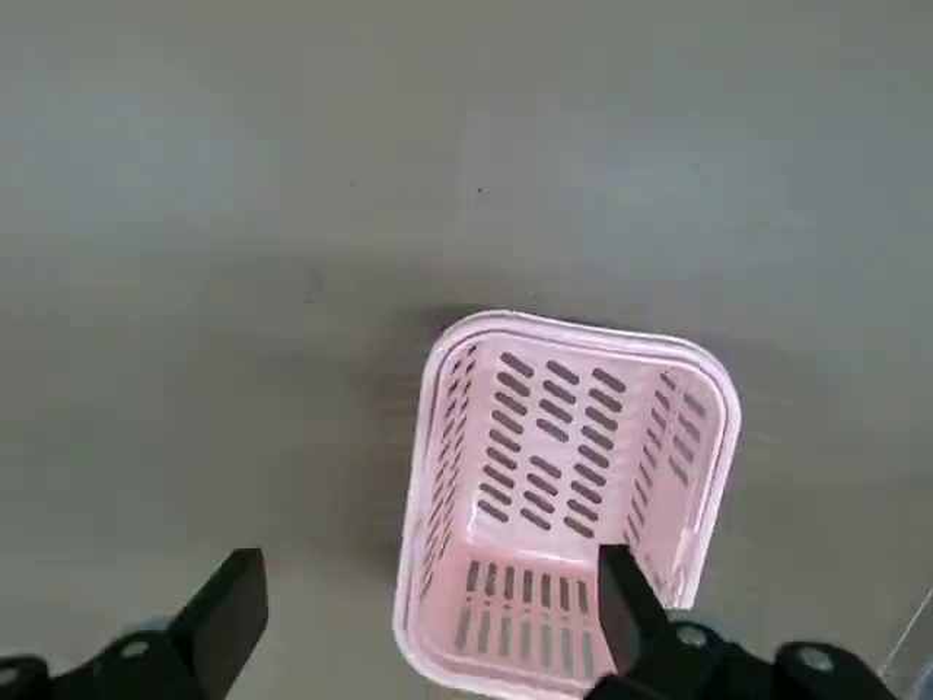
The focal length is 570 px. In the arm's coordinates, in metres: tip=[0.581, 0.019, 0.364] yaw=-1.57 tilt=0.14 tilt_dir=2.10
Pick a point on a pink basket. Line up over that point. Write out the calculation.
Pink basket: pixel (569, 438)
Going straight down, the gripper lands at: (509, 339)
Error right in the image: about 0.055 m
Error up in the image: about -0.091 m
Image right, in the arm's axes = (cos(yaw), sin(yaw)) = (cos(-1.57), sin(-1.57)) = (0.001, -1.000)
Image up, in the arm's axes = (-sin(yaw), cos(yaw)) = (1.000, 0.001)
Move = error right * image right + error up * image up = 0.055 * (0.001, -1.000) + (-0.091) * (1.000, 0.001) = (-0.091, -0.055) m
New position = tip + move = (0.581, 0.019) + (-0.091, -0.055) = (0.490, -0.036) m
Distance to move = sqrt((-0.091)^2 + (-0.055)^2) = 0.106 m
Lined up before the move (within 0.02 m)? 0.106 >= 0.02, so no
